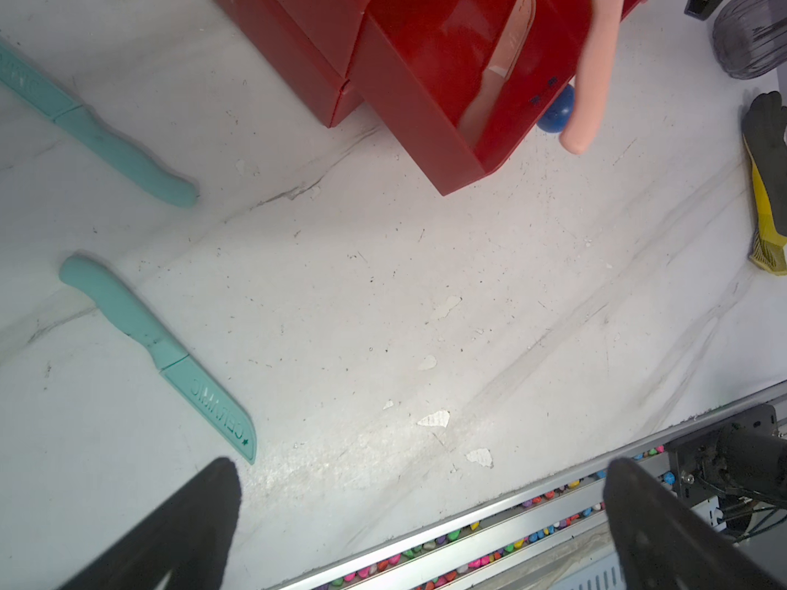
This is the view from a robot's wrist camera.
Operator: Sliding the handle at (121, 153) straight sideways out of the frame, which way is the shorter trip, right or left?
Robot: left
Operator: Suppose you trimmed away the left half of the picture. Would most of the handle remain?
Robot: no
